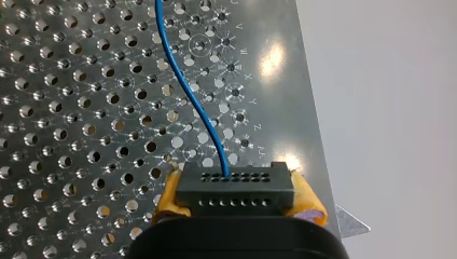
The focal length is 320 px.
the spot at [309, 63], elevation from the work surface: 0 mm
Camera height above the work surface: 254 mm
